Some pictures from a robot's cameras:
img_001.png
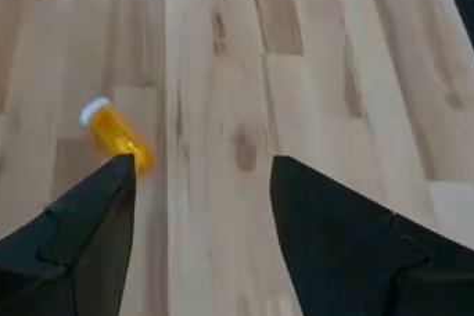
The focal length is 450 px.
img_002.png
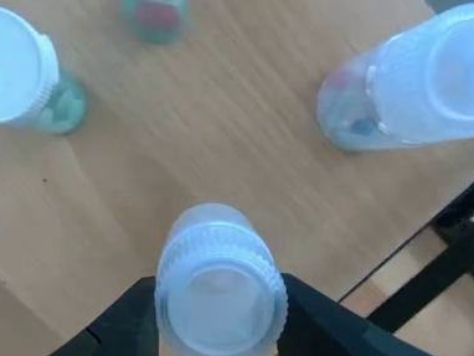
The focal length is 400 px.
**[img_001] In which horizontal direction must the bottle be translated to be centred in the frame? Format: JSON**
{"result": "right"}

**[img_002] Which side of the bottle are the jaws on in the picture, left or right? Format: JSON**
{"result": "left"}

